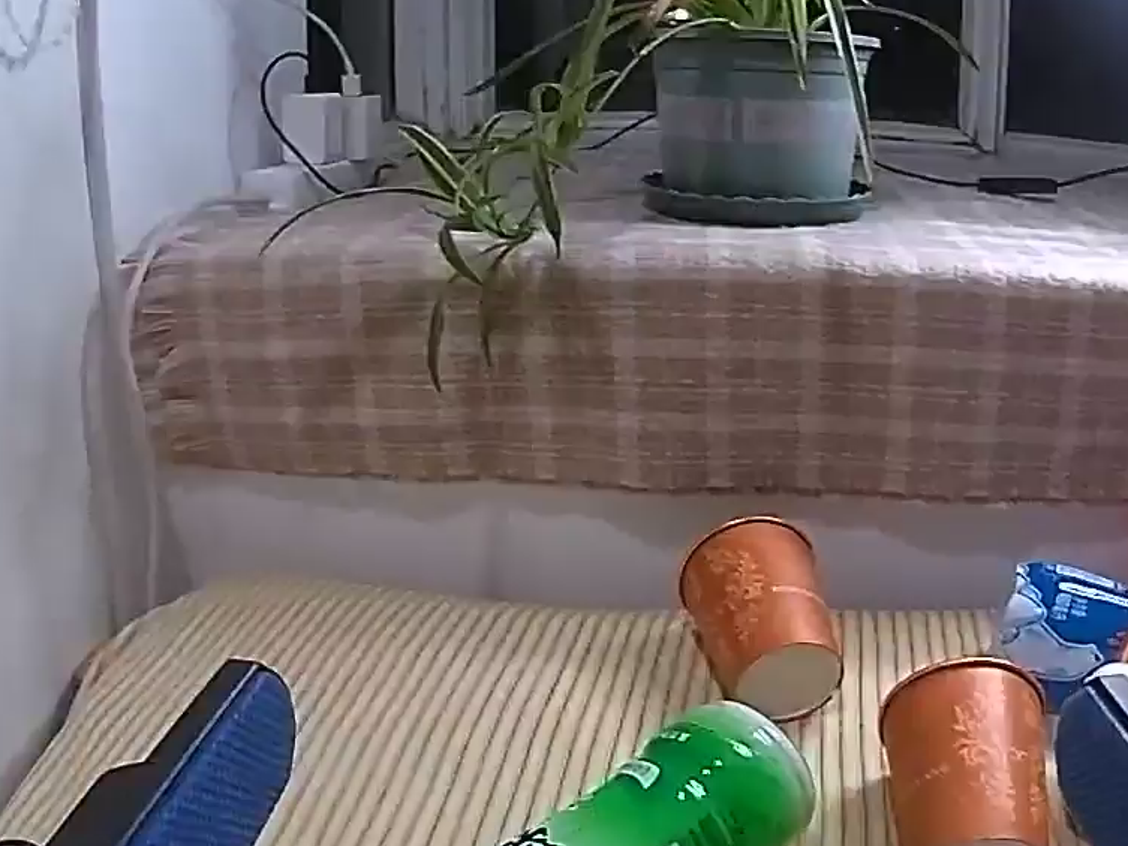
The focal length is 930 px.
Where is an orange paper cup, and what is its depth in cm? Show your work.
Position in the image: (749, 587)
Edge pixels: (696, 638), (823, 602)
Size in the image = √((823 - 696)² + (638 - 602)²) = 132 px
Physical size ≈ 6.2 cm
Depth = focal length · physical size / size in the image = 930 · 6.2 / 132 = 43.7 cm
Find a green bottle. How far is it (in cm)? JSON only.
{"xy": [707, 803], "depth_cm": 29.7}
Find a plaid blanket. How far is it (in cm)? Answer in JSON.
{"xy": [948, 343], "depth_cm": 46.1}
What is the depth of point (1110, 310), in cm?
44.8
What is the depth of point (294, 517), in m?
0.528
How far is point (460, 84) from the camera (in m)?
1.118
